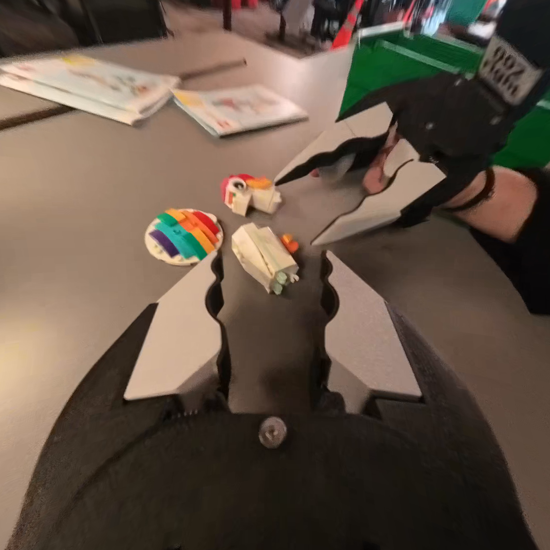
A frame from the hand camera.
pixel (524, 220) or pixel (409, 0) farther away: pixel (409, 0)
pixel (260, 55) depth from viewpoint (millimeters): 517
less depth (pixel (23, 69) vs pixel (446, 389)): pixel (446, 389)
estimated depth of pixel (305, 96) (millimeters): 427
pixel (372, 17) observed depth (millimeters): 1376
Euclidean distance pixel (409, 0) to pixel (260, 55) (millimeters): 5715
